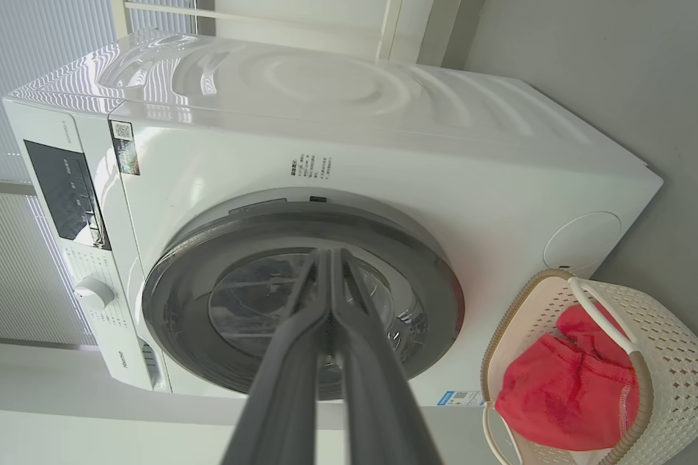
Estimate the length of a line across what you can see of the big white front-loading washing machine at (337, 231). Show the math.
Physical size: about 76.7 cm
Opposite edges: (40, 197), (600, 261)
Apparent size = sqrt((600 - 40)^2 + (261 - 197)^2) = 564 px
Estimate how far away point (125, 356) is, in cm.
63.5
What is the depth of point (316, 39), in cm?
122.3
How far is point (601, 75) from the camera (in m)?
0.604
